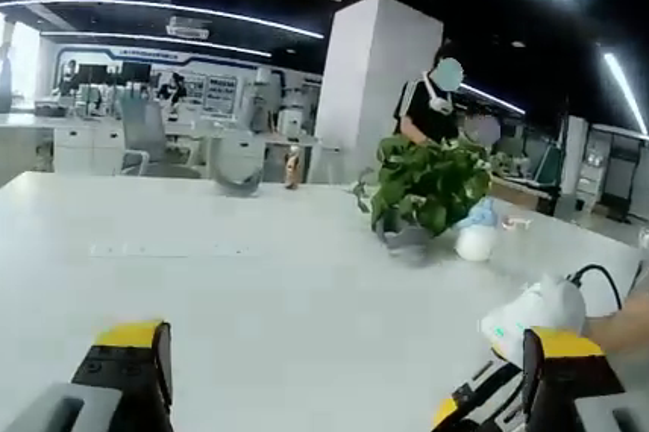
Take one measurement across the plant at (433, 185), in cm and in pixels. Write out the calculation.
Real size ≈ 35.4 cm
Edges: (360, 181), (487, 189)
Size in the image = √((487 − 360)² + (189 − 181)²) = 127 px
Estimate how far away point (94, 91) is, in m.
3.66
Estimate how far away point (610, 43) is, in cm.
253.4
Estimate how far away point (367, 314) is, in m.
0.47
